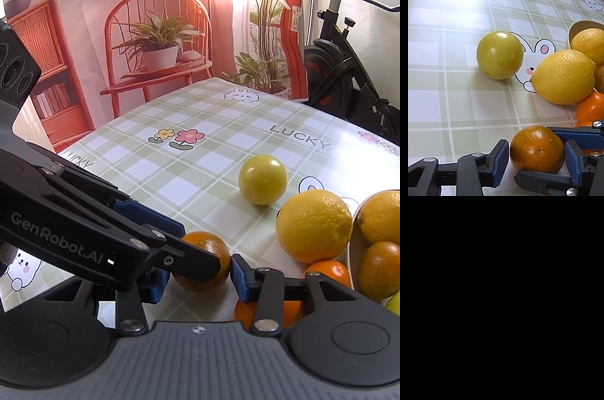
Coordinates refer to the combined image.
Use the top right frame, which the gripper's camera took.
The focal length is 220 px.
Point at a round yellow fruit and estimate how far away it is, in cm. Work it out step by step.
Position in the image: (499, 55)
Opposite edges: (499, 30), (499, 79)
Size in pixels = 79 - 30 = 49 px
Actual size ≈ 4.6 cm
Depth = focal length * actual size / size in pixels = 220 * 4.6 / 49 = 20.7 cm
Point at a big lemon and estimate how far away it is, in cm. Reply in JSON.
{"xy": [564, 77], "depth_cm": 20.0}
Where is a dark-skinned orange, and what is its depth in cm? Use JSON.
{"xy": [537, 149], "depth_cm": 14.8}
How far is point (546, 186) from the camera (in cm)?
12.7
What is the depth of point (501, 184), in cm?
16.3
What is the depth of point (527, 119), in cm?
21.1
